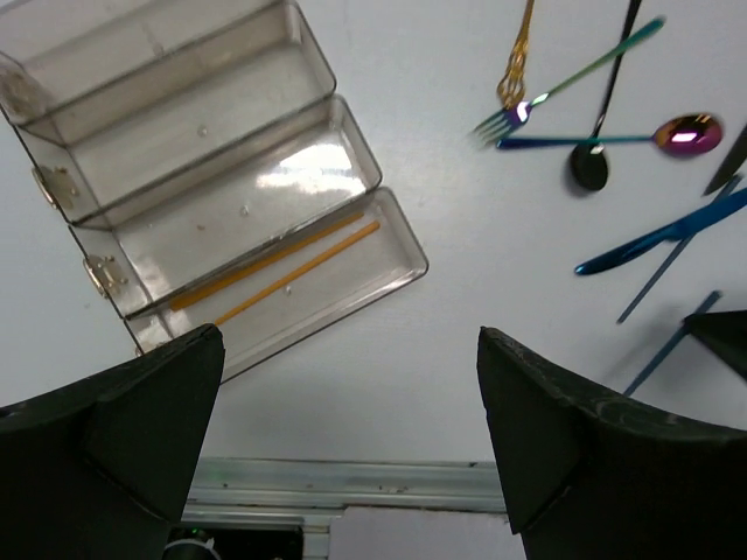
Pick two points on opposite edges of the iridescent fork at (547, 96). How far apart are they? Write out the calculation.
True size ≈ 20.7 cm
Edge pixels: (478, 138), (660, 29)
Size in the image = √((660 - 478)² + (138 - 29)²) = 212 px
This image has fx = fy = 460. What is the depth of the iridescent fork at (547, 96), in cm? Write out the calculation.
Distance from the camera = focal length × true size / size in the image = 460 × 20.7 / 212 = 44.9 cm
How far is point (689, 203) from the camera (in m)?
0.44
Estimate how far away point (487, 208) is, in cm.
42.6
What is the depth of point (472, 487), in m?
0.45
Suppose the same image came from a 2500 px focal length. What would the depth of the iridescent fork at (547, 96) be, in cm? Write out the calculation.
Distance from the camera = focal length × true size / size in the image = 2500 × 20.7 / 212 = 244.1 cm
